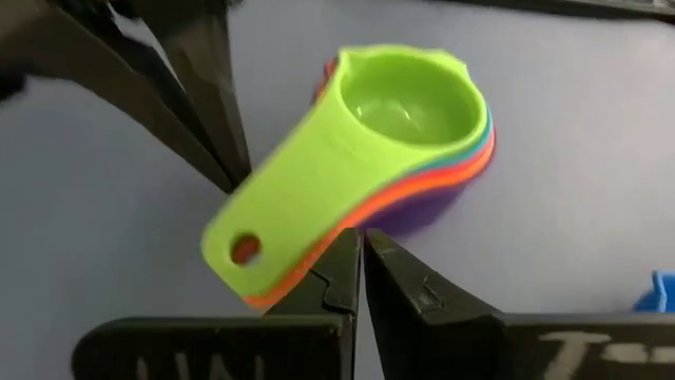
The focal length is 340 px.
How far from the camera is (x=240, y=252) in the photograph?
117 mm

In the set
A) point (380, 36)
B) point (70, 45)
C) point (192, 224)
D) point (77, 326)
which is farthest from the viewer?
point (380, 36)

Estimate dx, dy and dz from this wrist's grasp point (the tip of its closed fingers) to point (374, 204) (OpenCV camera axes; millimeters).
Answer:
(5, -14, 15)

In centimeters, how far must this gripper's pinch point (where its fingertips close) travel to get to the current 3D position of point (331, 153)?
3.7

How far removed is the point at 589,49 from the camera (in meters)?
0.339

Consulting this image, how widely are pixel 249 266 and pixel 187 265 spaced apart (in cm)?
6.5

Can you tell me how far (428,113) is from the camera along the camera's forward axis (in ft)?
0.539

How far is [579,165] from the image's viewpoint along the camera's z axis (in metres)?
0.244

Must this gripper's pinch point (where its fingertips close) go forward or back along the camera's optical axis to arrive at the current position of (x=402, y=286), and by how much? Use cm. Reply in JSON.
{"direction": "back", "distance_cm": 3.9}

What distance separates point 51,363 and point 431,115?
189mm

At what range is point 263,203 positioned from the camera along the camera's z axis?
118 millimetres

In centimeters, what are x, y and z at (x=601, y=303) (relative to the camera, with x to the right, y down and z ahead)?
(14.5, 6.1, 18.4)

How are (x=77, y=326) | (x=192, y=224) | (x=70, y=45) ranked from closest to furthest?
1. (x=70, y=45)
2. (x=77, y=326)
3. (x=192, y=224)

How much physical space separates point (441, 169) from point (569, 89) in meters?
0.242

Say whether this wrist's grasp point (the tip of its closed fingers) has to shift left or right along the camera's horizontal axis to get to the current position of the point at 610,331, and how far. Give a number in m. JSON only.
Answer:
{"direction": "right", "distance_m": 0.018}

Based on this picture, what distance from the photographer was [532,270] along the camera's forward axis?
7.43 inches

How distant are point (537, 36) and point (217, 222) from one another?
1.204 feet

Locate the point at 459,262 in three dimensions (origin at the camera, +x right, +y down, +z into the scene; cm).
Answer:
(6.8, 3.9, 18.5)

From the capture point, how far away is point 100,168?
18.4 centimetres

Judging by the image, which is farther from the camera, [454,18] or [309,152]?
[454,18]

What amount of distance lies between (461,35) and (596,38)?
0.158m

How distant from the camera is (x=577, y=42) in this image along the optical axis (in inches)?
13.50

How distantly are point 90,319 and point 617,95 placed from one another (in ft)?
1.347

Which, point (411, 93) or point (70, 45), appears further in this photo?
point (411, 93)

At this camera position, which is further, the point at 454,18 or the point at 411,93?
the point at 454,18

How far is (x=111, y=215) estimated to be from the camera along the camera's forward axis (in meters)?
0.170

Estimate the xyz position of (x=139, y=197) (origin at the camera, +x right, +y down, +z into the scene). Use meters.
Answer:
(-0.100, 0.004, 0.177)
